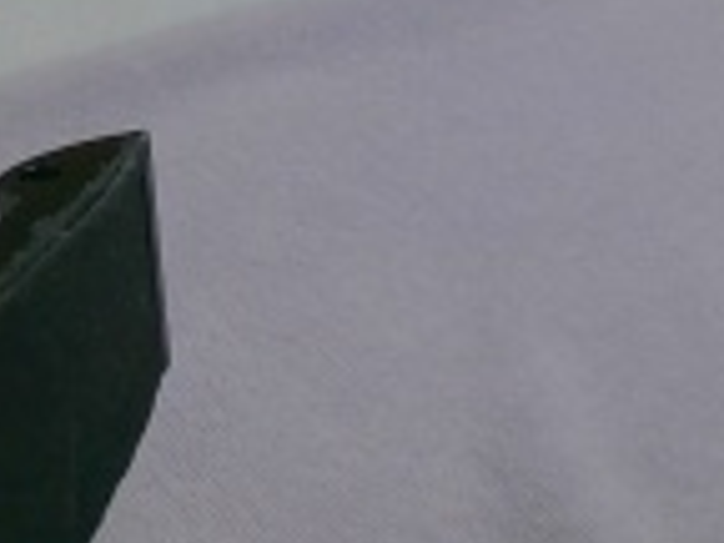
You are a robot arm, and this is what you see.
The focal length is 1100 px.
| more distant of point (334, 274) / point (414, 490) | point (334, 274) |
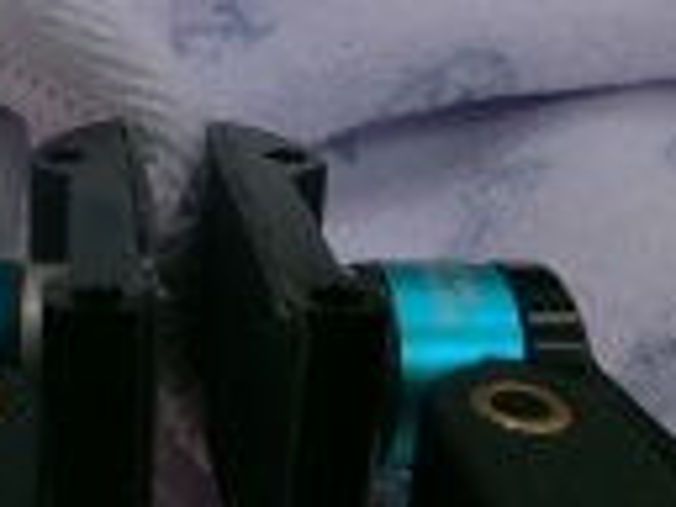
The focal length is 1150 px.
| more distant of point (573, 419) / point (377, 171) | point (377, 171) |
